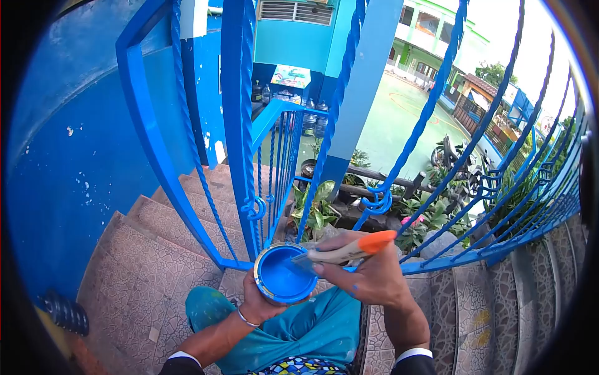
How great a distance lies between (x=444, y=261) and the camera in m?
0.51

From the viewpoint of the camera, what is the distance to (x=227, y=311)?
1.217 ft

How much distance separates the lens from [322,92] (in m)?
4.41

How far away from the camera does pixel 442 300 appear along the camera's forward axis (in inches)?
20.01

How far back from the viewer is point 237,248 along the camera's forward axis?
4.230 ft

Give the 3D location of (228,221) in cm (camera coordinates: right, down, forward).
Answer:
(-64.2, 34.7, 156.7)

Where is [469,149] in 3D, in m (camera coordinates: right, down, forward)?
(0.255, -0.049, 0.205)

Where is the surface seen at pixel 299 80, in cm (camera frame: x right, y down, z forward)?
(-4.9, -192.6, 331.7)

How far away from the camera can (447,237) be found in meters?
0.72

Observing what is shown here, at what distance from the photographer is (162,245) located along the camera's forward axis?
3.326 feet

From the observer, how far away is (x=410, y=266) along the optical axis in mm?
546

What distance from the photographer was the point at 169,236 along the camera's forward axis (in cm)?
123.7
